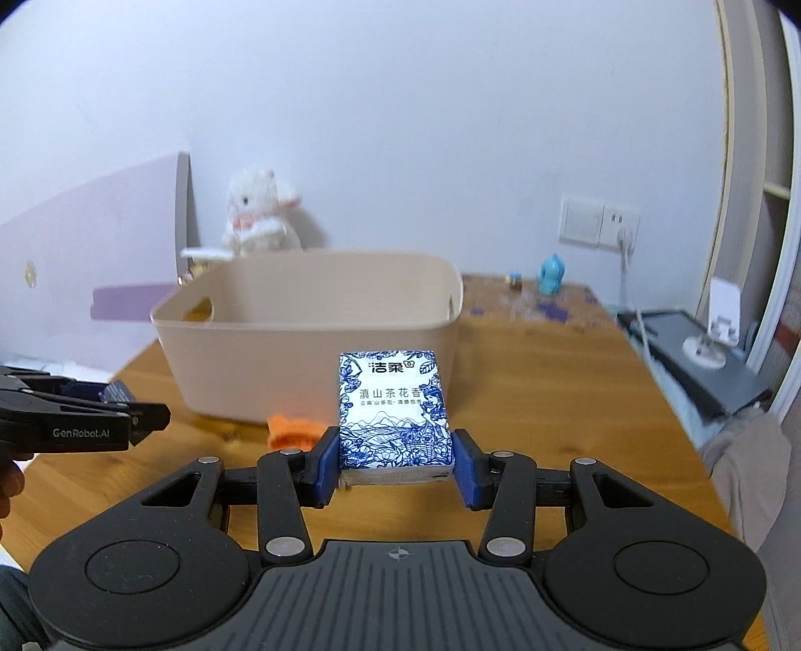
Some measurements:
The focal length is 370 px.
Turn the photo upside down with a half-turn. Is the blue-and-white tissue pack then to the right or left of the blue figurine?
right
Suppose an object were set at the exact midpoint of the blue-and-white tissue pack and the blue figurine. Would it show up right of the blue-and-white tissue pack in the image?
yes
If the camera faces along -z, as in OpenGL, which would have the larger z coordinate, the blue-and-white tissue pack or the blue figurine?
the blue-and-white tissue pack
If this scene were split into depth-ordered layers for compositing, would the layer for the blue figurine sit above the layer for the blue-and-white tissue pack?
no
